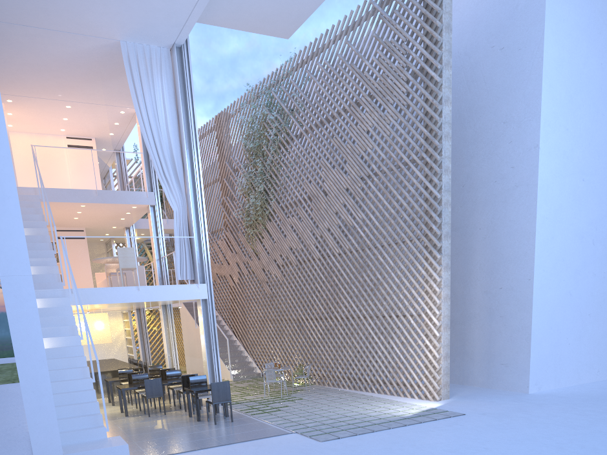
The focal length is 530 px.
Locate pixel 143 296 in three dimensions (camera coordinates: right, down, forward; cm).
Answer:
(-171, 70, 583)

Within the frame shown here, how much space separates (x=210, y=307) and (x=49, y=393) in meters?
2.70

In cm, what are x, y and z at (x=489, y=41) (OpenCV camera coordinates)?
(194, -179, 676)

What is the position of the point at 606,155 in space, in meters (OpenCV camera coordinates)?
(3.26, -0.69, 6.50)

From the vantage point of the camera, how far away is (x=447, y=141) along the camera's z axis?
5924mm

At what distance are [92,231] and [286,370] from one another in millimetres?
4268

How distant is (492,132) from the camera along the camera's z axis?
6565 mm

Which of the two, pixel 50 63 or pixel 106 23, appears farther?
pixel 50 63

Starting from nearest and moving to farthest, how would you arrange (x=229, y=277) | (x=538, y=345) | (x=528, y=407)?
(x=528, y=407)
(x=538, y=345)
(x=229, y=277)

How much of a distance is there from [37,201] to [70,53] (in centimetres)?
168

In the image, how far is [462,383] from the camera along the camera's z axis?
21.4 feet

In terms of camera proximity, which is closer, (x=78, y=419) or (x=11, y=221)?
(x=11, y=221)

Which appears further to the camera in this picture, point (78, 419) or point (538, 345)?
point (538, 345)

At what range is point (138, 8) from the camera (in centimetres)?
581

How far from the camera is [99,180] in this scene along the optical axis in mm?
8978

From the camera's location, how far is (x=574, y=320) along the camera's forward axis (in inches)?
239

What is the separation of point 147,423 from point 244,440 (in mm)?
1487

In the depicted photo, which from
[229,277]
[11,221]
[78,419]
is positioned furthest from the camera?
[229,277]

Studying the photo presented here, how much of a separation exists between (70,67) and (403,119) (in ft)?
11.9

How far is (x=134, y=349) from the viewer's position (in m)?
10.4

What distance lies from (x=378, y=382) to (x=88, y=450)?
12.3 ft

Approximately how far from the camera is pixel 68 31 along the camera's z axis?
20.0 feet

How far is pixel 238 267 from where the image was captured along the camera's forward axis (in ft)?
30.1
